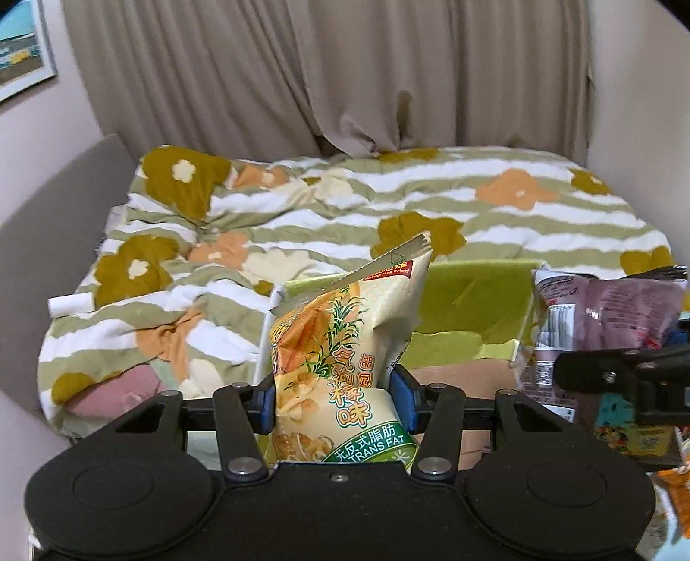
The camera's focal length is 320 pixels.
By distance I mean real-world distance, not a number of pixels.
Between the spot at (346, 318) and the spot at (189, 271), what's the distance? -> 74.0 centimeters
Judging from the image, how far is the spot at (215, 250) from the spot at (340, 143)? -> 56.9 centimeters
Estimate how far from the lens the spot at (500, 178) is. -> 87.5 centimeters
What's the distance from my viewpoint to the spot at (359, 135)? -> 110.4 centimeters
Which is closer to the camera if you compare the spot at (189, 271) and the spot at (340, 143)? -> the spot at (189, 271)
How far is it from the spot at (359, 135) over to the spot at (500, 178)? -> 54.5 centimeters
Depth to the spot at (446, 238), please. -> 73.6 centimeters
